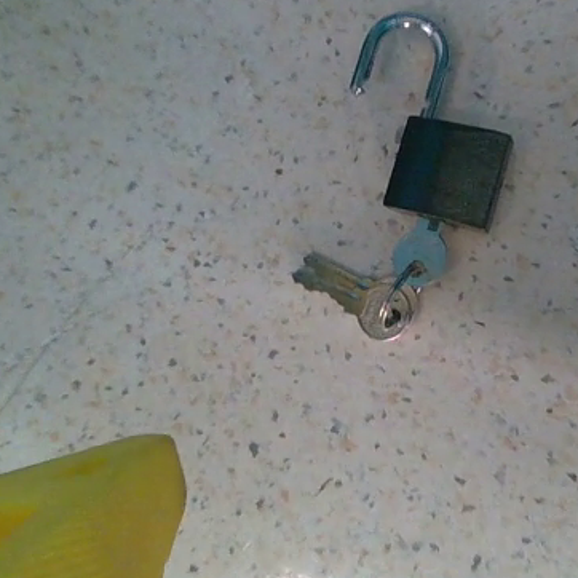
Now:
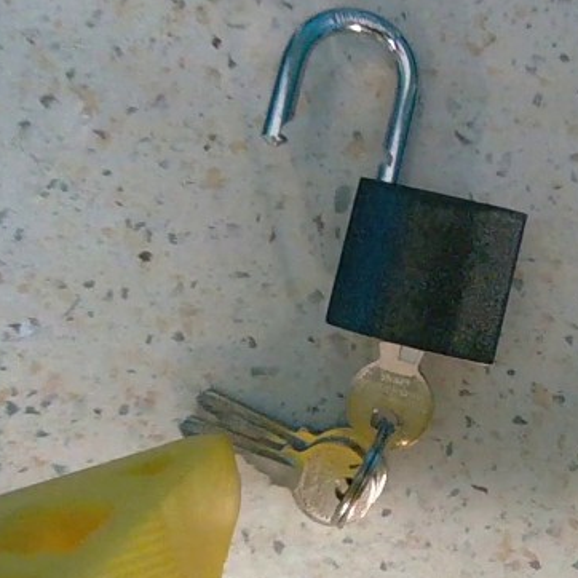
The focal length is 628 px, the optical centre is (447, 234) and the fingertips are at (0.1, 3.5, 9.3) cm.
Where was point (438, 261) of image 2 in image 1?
[451, 163]
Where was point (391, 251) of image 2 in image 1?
[424, 159]
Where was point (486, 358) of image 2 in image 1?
[480, 223]
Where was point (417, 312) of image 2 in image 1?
[437, 195]
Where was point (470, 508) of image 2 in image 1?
[472, 336]
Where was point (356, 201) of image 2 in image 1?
[405, 130]
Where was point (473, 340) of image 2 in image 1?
[471, 212]
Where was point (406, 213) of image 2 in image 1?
[433, 135]
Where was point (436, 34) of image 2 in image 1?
[464, 30]
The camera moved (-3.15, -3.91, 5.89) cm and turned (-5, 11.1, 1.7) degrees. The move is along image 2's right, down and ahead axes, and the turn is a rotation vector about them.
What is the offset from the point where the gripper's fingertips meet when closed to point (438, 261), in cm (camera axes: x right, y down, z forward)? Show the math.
Same point in image 1: (451, 163)
Lens distortion: small
Without the rotation = (451, 163) rotated by (5, -11.1, -1.7) degrees = (324, 107)
Shift in y = 107 - 261 = -154 px
Pixels from centre = 107 - 234 = -127 px
Depth = (focal length * move down - pixels from centre * move ahead) / shift = (628 * (-3.91) - (-127) * 5.89) / (-154) = (-2455.48 - (-748.03)) / (-154) = -1707.45 / (-154) = 11.1 cm
Right of the camera = (x - centre x) * depth / focal length = (438 - 447) * 11.1 / 628 = -0.2 cm
Down from the camera = (y - centre y) * depth / focal length = (261 - 234) * 11.1 / 628 = 0.5 cm
From the fingertips = (right, down, depth) - fingertips = (-0.2, 0.5, 11.1) - (0.1, 3.5, 9.3) = (-0.3, -3.0, 1.8) cm
Would closing now pinch that exact spot? no
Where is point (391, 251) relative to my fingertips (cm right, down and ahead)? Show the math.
Same point in image 1: (424, 159)
Lens distortion: small
Without the rotation = (424, 159) rotated by (5, -11.1, -1.7) degrees = (295, 102)
Shift in y = 102 - 251 = -149 px
Pixels from centre = 102 - 234 = -132 px
Depth = (focal length * move down - pixels from centre * move ahead) / shift = (628 * (-3.91) - (-132) * 5.89) / (-149) = (-2455.48 - (-777.48)) / (-149) = -1678 / (-149) = 11.3 cm
Right of the camera = (x - centre x) * depth / focal length = (391 - 447) * 11.3 / 628 = -1.0 cm
Down from the camera = (y - centre y) * depth / focal length = (251 - 234) * 11.3 / 628 = 0.3 cm
From the fingertips = (right, down, depth) - fingertips = (-1.0, 0.3, 11.3) - (0.1, 3.5, 9.3) = (-1.1, -3.2, 2.0) cm
Would closing now pinch that exact spot? no
